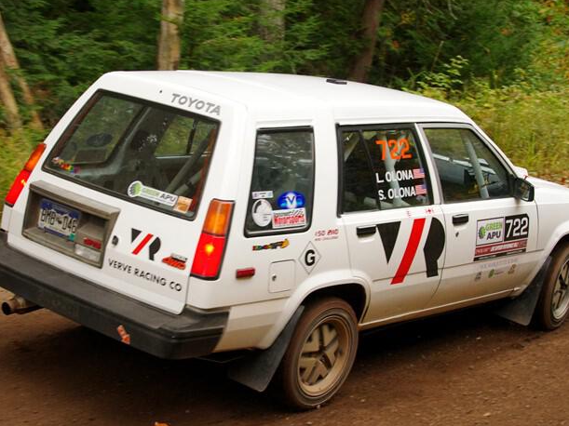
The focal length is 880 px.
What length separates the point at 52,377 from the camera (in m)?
5.41

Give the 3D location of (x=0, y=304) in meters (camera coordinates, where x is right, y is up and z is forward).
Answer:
(-2.19, -0.71, 6.72)

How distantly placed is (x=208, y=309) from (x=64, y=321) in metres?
2.19

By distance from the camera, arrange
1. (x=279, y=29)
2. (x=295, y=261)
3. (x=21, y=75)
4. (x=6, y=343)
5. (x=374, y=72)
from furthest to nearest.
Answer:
(x=374, y=72) → (x=279, y=29) → (x=21, y=75) → (x=6, y=343) → (x=295, y=261)

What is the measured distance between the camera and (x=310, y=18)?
1456 cm

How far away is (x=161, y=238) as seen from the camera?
15.4 feet

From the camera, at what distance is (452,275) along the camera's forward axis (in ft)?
19.9

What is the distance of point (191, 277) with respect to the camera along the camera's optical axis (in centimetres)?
454

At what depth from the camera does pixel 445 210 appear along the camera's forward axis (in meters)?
5.91

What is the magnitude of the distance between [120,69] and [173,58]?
1.33 m

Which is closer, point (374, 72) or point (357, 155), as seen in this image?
point (357, 155)

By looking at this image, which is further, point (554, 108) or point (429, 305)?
point (554, 108)

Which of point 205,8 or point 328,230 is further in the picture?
point 205,8

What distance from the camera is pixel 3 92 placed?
34.5 ft

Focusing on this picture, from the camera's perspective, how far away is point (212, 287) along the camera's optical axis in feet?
14.9

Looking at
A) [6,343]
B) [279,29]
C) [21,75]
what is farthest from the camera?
[279,29]

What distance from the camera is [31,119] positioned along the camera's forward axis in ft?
35.7

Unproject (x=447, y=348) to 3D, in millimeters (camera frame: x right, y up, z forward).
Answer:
(1243, -1035, 6745)

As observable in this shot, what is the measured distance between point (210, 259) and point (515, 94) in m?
12.0

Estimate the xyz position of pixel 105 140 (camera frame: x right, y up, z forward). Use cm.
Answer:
(-109, 44, 533)

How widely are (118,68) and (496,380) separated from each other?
8.13 m

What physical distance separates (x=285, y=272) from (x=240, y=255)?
0.35 meters

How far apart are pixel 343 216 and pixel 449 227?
1.05 m
